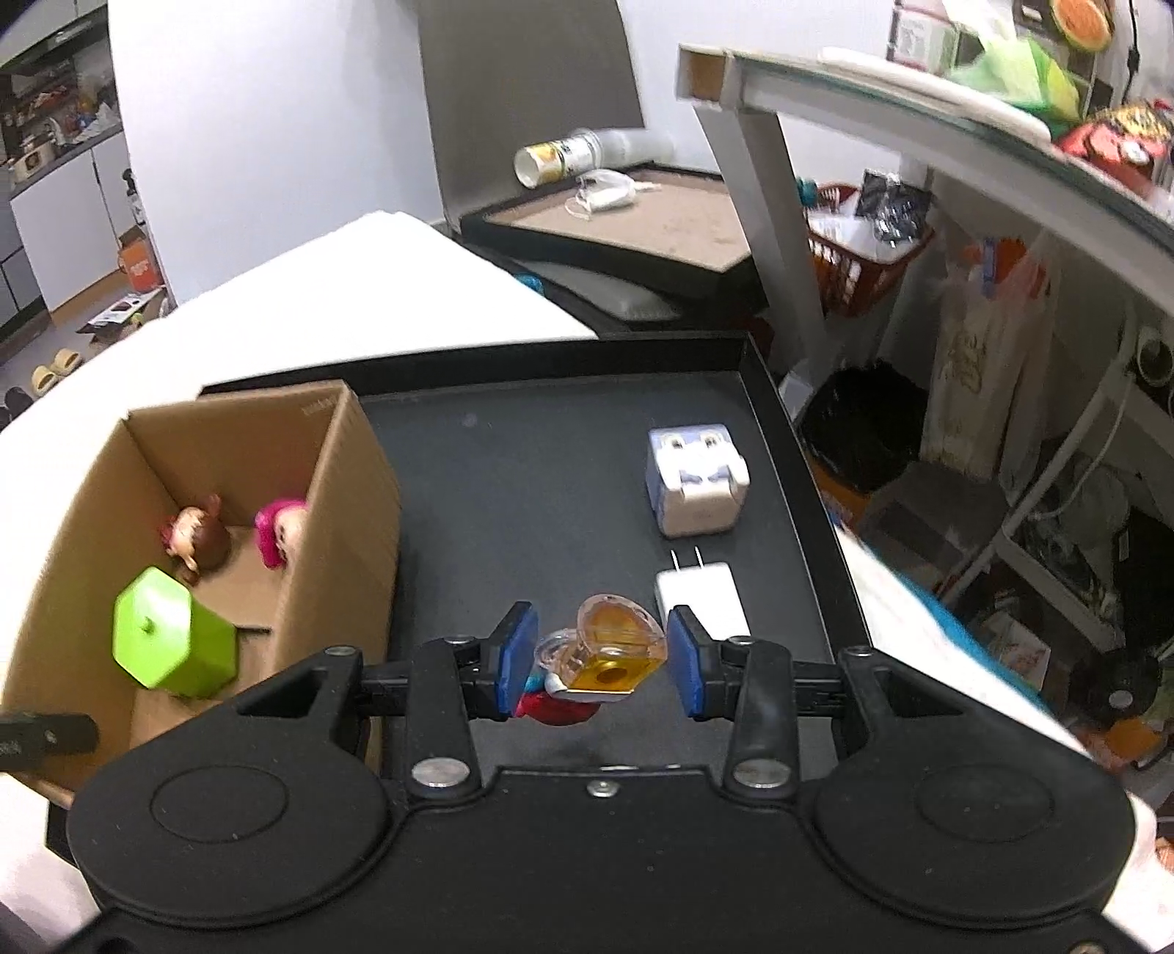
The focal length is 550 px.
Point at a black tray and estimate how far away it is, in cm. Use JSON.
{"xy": [514, 456], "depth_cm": 31.0}
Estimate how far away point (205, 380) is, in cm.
38.3
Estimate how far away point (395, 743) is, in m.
0.199
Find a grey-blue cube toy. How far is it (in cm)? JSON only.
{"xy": [698, 481], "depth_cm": 24.9}
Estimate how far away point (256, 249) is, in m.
1.173
